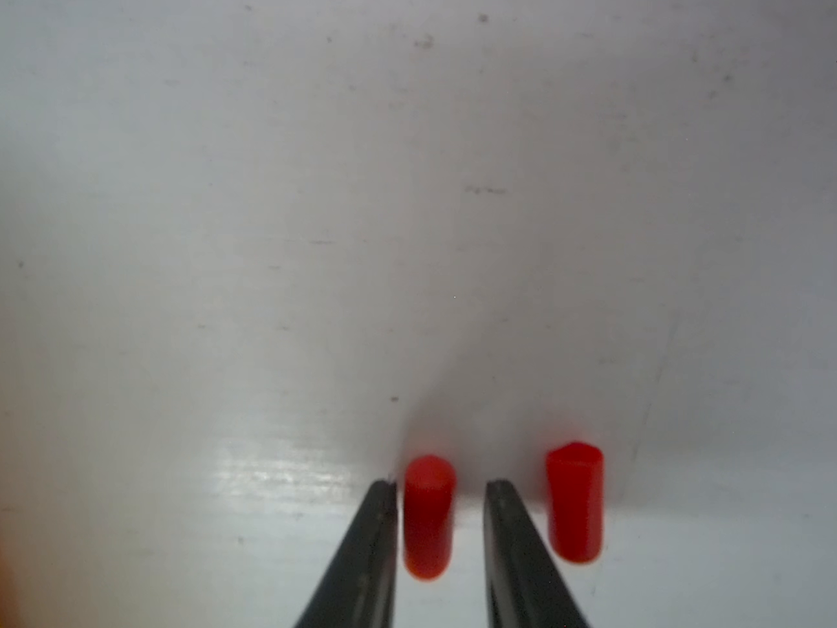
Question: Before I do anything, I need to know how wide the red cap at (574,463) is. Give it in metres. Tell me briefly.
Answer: For the red cap at (574,463), the width is 0.012 metres.

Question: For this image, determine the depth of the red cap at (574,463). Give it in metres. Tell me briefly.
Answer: Measured from the camera, the red cap at (574,463) is 0.096 metres away.

